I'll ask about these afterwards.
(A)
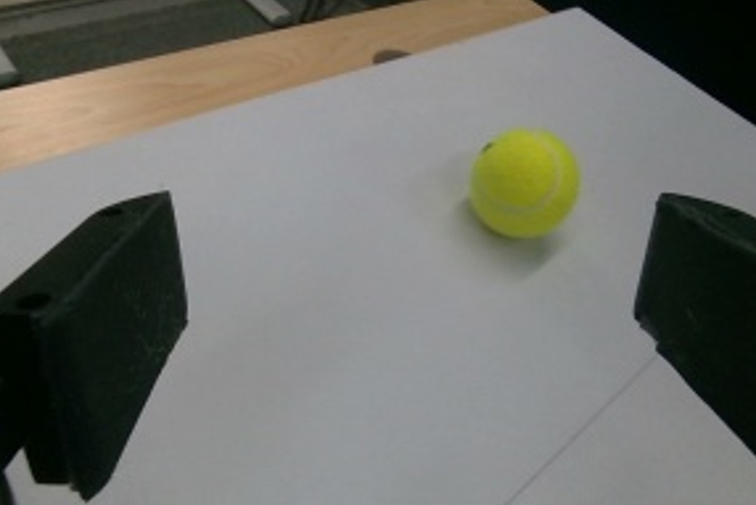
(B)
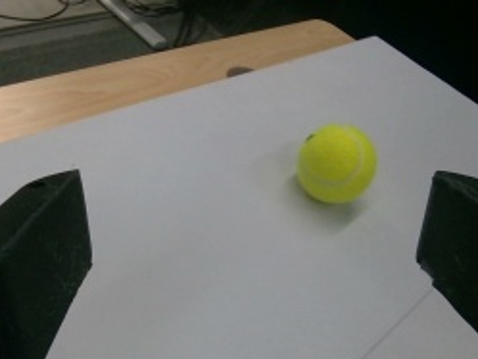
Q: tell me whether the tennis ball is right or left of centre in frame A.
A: right
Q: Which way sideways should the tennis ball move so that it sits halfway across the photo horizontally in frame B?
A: left
